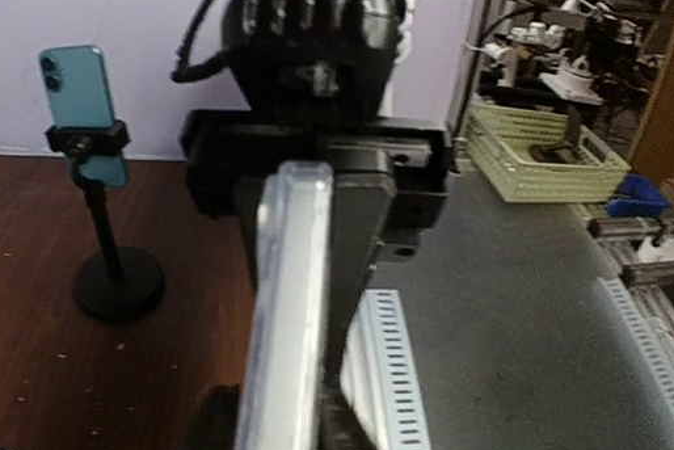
Left or right: where is the black folding stand near (119, 284) relative to the jaws?
Answer: left
What is the depth value of the black folding stand near (119, 284)? [cm] Leave out the unit.
Answer: 48.4
